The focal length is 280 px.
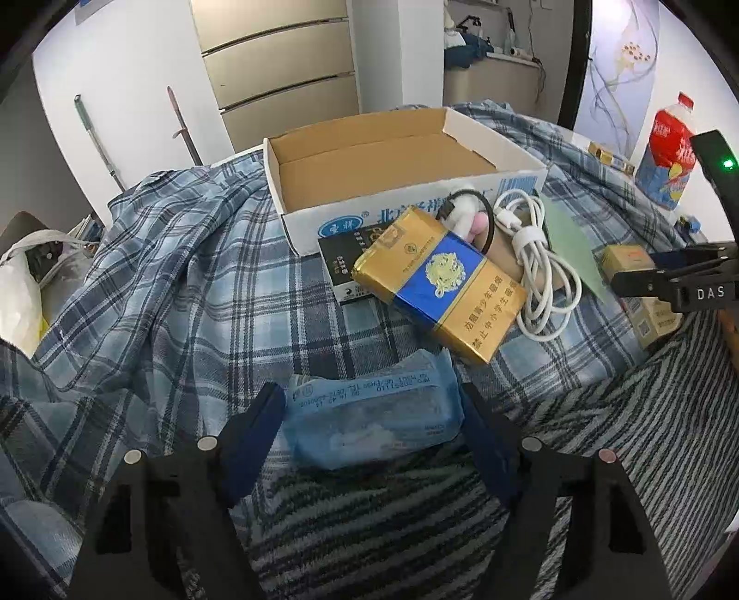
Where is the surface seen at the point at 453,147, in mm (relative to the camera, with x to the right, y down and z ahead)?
(106, -206, 302)

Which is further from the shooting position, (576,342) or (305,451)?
(576,342)

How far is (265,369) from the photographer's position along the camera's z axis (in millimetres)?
159

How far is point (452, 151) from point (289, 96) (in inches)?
33.75

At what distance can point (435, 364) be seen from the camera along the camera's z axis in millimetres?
112

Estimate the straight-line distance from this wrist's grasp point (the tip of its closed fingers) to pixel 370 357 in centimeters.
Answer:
2.9

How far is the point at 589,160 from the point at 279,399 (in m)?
0.400

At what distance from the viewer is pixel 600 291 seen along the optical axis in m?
0.152

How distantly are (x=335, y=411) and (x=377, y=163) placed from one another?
26.5 cm

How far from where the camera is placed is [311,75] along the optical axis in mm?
752

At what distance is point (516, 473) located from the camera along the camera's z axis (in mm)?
62

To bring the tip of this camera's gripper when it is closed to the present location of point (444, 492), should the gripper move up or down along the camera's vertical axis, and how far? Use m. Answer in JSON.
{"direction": "down", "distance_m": 0.033}

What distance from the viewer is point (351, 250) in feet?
0.566

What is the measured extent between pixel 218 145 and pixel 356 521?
166.0 centimetres

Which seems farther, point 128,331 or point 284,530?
point 128,331

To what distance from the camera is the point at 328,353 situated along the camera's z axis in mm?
162

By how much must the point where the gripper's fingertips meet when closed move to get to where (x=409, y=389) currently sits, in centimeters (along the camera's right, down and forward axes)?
(1.6, -0.5, -2.6)

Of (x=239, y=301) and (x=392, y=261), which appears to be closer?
(x=392, y=261)

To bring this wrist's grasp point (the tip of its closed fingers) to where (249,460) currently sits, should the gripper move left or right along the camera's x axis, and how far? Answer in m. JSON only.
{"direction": "left", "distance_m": 0.037}

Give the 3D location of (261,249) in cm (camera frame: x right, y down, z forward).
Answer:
(-8.9, -5.1, 21.9)

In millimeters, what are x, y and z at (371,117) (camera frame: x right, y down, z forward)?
(2, -237, 287)

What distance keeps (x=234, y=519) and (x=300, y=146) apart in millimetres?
353

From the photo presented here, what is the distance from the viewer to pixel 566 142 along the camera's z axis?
0.252 metres

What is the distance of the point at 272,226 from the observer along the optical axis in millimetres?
236

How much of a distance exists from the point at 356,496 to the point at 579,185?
1.272 ft

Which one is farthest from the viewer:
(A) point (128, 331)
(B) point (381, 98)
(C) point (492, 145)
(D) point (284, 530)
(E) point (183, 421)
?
(B) point (381, 98)

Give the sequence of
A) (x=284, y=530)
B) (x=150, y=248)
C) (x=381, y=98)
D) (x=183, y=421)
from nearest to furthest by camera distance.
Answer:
(x=284, y=530)
(x=183, y=421)
(x=150, y=248)
(x=381, y=98)
